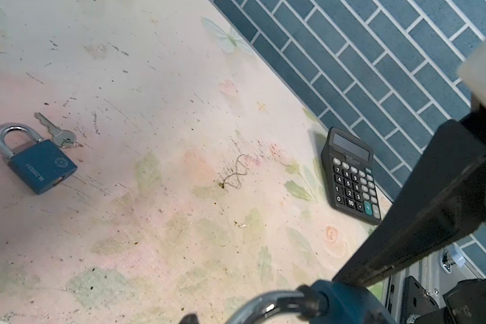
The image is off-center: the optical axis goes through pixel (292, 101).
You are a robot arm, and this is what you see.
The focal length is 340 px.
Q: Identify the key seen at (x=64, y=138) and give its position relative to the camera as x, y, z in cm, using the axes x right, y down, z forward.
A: (-20.9, 0.6, 32.6)
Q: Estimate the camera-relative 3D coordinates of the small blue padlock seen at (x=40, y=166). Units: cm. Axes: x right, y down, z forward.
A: (-20.4, 2.6, 28.7)
